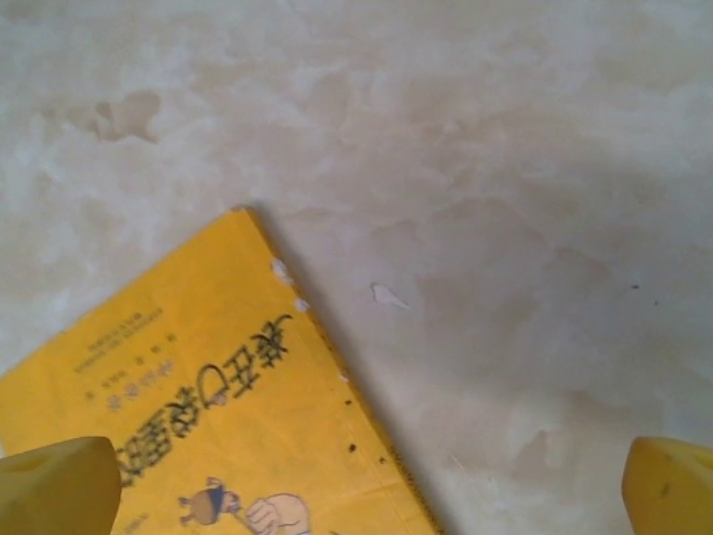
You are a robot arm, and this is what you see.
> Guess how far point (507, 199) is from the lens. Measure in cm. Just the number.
19.9
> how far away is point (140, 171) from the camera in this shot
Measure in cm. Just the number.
25.7
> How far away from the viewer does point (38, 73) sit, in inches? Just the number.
11.5
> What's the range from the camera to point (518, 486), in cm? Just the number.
18.1
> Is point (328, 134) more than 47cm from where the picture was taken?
no
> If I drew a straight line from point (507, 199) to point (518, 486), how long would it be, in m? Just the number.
0.101
